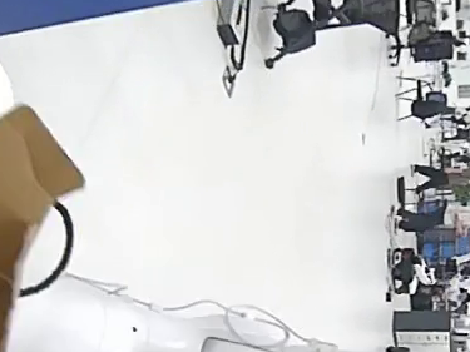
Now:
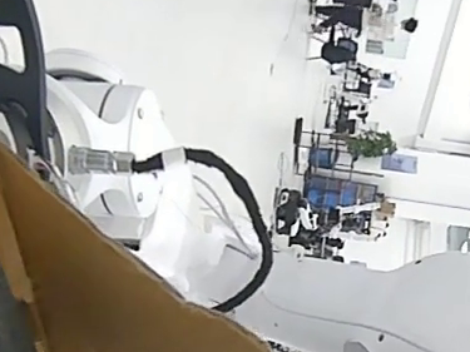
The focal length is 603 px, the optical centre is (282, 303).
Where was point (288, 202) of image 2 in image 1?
[402, 261]
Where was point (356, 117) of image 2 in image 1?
[460, 163]
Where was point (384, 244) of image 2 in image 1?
out of view
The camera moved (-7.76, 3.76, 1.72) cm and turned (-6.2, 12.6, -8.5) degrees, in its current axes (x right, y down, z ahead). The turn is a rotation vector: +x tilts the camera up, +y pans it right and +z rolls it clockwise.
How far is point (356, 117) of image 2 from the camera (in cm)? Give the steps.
Match in image 1: (460, 163)
Lens distortion: small
With the camera's turn undone = (460, 163) rotated by (6.2, -12.6, 8.5) degrees = (349, 118)
Shift in x = 349 - 356 = -7 px, too small to triangulate
Estimated depth ~ 740.7 cm
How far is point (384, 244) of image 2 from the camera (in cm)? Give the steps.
Match in image 1: out of view, so can't triangulate
Estimated depth ~ 770.0 cm
